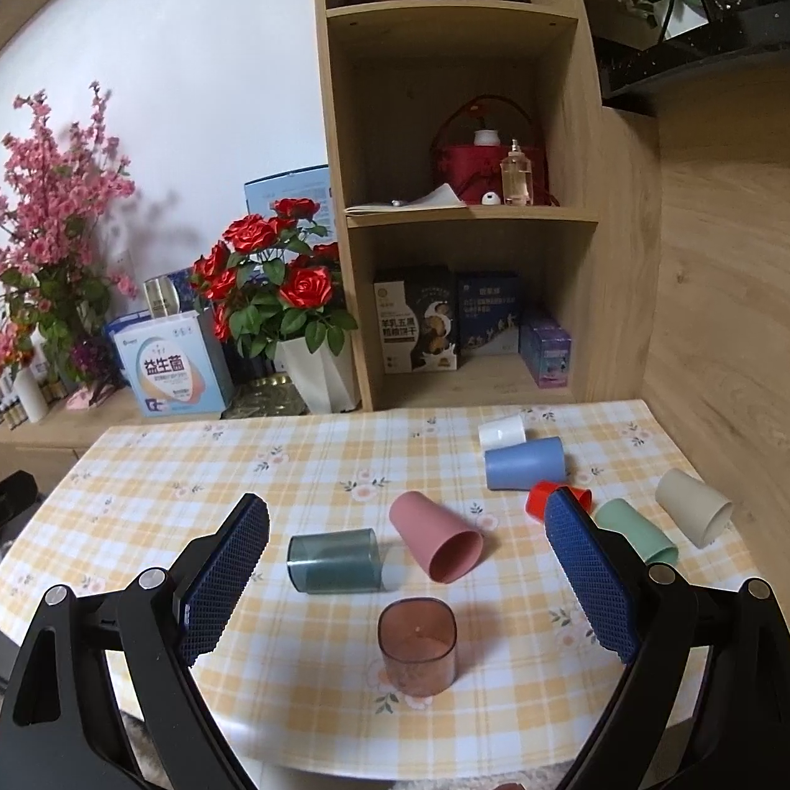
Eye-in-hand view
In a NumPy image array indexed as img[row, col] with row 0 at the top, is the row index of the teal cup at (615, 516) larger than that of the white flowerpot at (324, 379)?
yes

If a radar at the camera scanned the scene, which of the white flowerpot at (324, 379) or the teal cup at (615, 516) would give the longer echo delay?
the white flowerpot

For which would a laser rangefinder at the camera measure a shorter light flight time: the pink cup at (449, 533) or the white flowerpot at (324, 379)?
the pink cup

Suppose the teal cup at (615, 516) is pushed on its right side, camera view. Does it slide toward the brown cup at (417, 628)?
yes

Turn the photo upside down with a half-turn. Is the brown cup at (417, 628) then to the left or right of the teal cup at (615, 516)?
right

